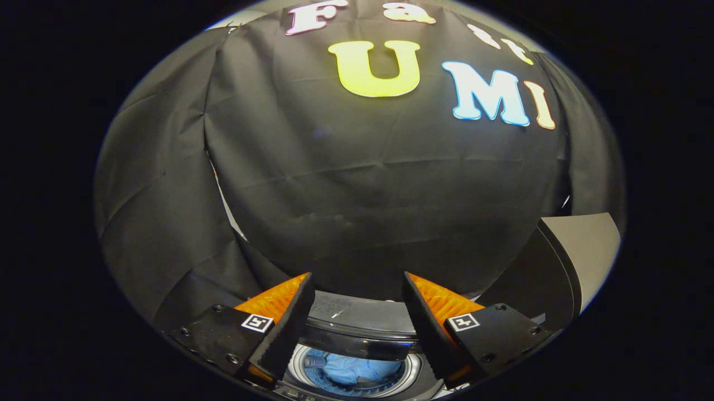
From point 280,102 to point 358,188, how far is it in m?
0.419

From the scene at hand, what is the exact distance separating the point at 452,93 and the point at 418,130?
8.70 inches

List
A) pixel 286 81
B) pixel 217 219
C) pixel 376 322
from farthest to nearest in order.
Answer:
pixel 217 219
pixel 286 81
pixel 376 322

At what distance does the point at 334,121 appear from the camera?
48.6 cm

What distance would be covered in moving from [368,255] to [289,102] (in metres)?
0.674

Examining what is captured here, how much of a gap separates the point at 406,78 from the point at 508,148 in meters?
0.479

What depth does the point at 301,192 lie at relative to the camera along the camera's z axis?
0.559 metres

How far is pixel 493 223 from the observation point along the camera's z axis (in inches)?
23.78

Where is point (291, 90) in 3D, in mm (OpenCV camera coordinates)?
(-219, -403, 413)

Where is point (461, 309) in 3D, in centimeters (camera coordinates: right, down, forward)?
(6.1, 7.5, 7.8)

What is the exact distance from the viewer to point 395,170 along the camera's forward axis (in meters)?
0.563

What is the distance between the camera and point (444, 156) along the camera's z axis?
53.9cm

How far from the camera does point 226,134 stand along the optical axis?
416mm

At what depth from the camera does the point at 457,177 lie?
56.3 centimetres

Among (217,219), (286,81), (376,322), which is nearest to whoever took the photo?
(376,322)

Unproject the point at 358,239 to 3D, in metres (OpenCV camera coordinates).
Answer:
(-0.011, 0.149, 0.638)

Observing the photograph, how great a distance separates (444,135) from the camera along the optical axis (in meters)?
0.511

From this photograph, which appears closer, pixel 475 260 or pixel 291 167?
pixel 291 167

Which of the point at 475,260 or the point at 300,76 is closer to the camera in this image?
the point at 300,76

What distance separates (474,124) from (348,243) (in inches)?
26.75

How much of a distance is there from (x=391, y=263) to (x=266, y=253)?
0.497 meters

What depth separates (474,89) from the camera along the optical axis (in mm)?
405
